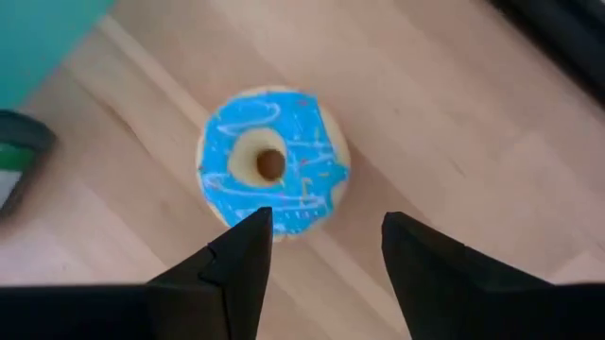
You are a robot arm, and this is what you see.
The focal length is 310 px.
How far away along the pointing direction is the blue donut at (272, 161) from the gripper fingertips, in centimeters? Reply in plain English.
Depth-wise, along the approach, the blue donut at (272, 161) lies in front of the fingers by 6.1 centimeters.
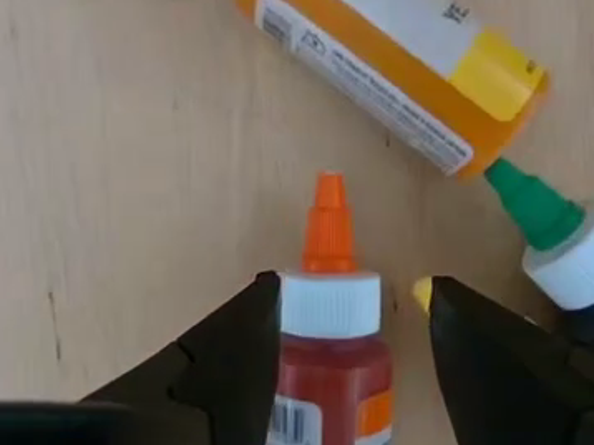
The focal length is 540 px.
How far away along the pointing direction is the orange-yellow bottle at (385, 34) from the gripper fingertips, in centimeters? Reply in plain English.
Depth-wise, along the approach, the orange-yellow bottle at (385, 34) lies in front of the fingers by 3.1 centimeters.
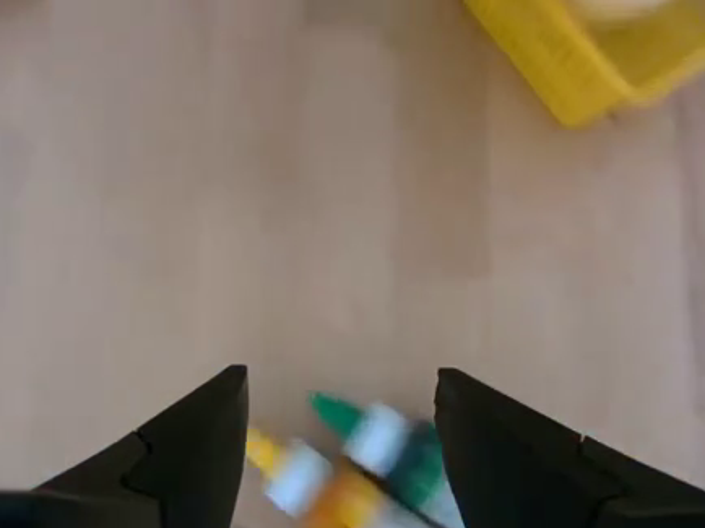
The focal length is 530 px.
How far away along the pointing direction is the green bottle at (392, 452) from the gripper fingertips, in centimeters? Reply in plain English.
Depth-wise, along the approach, the green bottle at (392, 452) lies in front of the fingers by 8.1 centimeters.
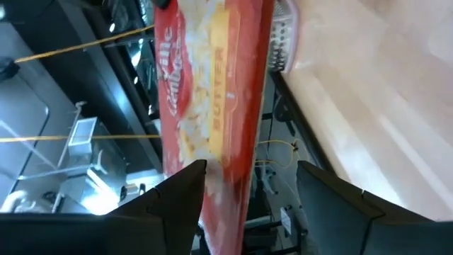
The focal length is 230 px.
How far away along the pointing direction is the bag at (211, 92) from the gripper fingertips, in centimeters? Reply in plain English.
Depth-wise, along the approach, the bag at (211, 92) lies in front of the fingers by 0.8 centimeters.
